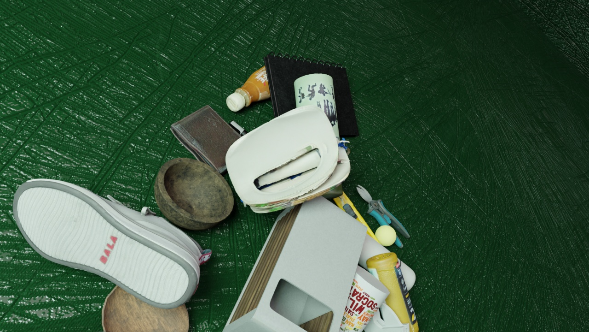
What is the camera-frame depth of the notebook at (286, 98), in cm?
88.2
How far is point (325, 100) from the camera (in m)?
0.755
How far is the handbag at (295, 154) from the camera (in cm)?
67.0
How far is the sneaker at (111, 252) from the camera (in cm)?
55.7
